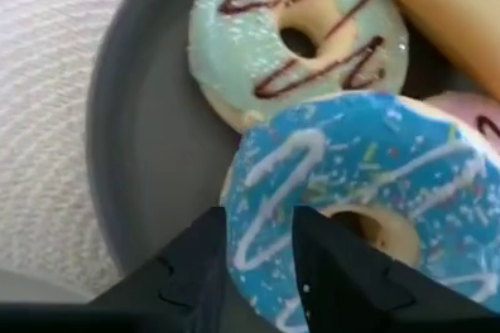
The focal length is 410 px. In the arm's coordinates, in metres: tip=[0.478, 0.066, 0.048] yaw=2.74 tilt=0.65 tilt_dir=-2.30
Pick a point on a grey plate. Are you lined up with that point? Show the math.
Grey plate: at (162, 144)
Where the gripper would land if it went straight down: (243, 228)
Error right in the picture ~ -0.021 m
Error up in the picture ~ 0.034 m
Picture right, in the arm's axes = (cos(yaw), sin(yaw)) = (cos(2.74), sin(2.74)) = (-0.920, 0.391)
Picture up, in the arm's axes = (-sin(yaw), cos(yaw)) = (-0.391, -0.920)
Move = error right * picture right + error up * picture up = -0.021 * (-0.920, 0.391) + 0.034 * (-0.391, -0.920) = (0.006, -0.039) m
New position = tip + move = (0.478, 0.066) + (0.006, -0.039) = (0.484, 0.027) m
Length of the move = sqrt(0.006**2 + (-0.039)**2) = 0.039 m
Lined up (within 0.02 m)? 0.039 >= 0.02, so no
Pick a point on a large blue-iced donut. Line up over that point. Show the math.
Large blue-iced donut: at (360, 151)
Where the gripper would land if it went straight down: (243, 228)
Error right in the picture ~ 0.022 m
Error up in the picture ~ 0.017 m
Picture right, in the arm's axes = (cos(yaw), sin(yaw)) = (cos(2.74), sin(2.74)) = (-0.920, 0.391)
Picture up, in the arm's axes = (-sin(yaw), cos(yaw)) = (-0.391, -0.920)
Move = error right * picture right + error up * picture up = 0.022 * (-0.920, 0.391) + 0.017 * (-0.391, -0.920) = (-0.027, -0.007) m
New position = tip + move = (0.478, 0.066) + (-0.027, -0.007) = (0.451, 0.059) m
Length of the move = sqrt((-0.027)**2 + (-0.007)**2) = 0.028 m
Lined up to begin with (within 0.02 m)? 0.028 >= 0.02, so no
